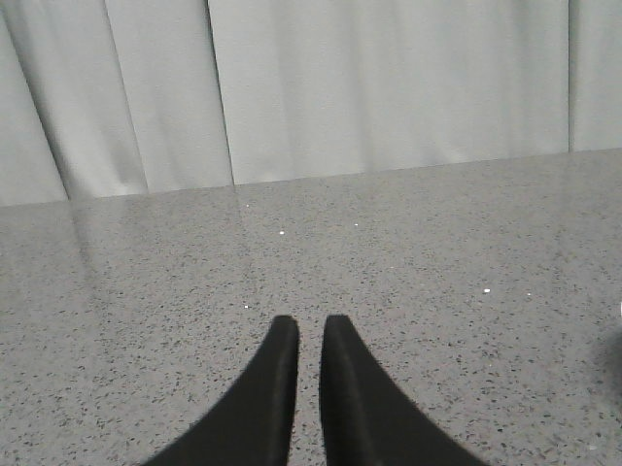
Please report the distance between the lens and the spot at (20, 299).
about 39.6 centimeters
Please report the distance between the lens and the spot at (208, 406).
about 25.0 centimeters
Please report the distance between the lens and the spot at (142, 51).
about 58.8 centimeters
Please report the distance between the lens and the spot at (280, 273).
about 38.3 centimeters
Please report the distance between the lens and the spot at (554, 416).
about 21.7 centimeters
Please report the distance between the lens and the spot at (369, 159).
about 63.9 centimeters
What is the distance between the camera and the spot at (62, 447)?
about 23.6 centimeters
